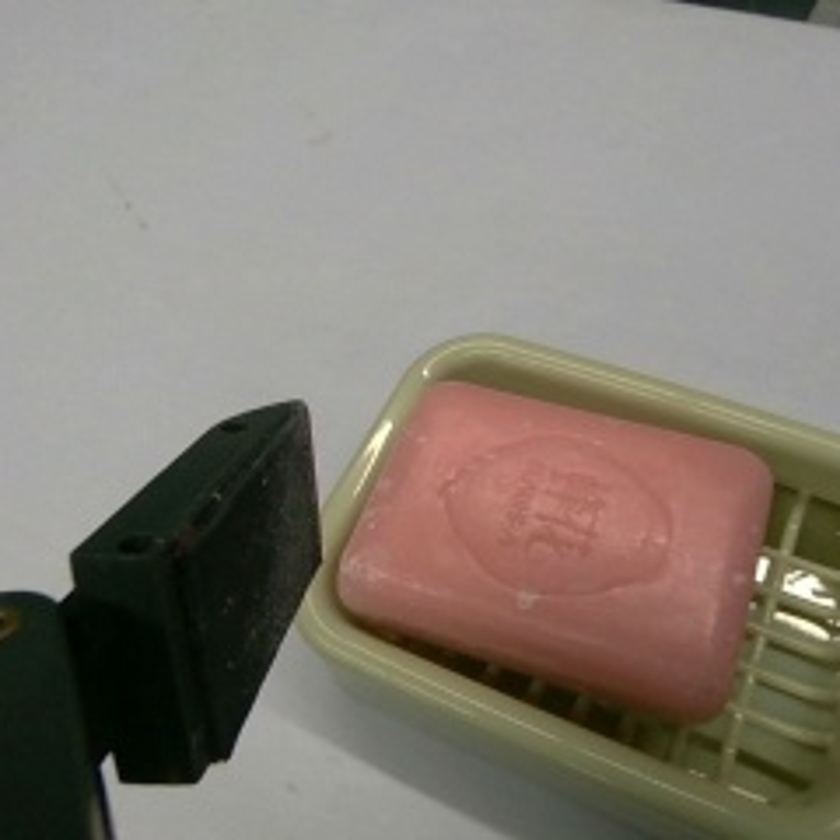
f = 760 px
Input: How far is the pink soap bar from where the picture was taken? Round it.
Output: 0.14 m.
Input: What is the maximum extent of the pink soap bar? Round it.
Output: 0.08 m.
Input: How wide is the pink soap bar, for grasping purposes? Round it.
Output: 0.05 m.
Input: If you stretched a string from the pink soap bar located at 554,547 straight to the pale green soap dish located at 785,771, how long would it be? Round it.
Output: 0.06 m.
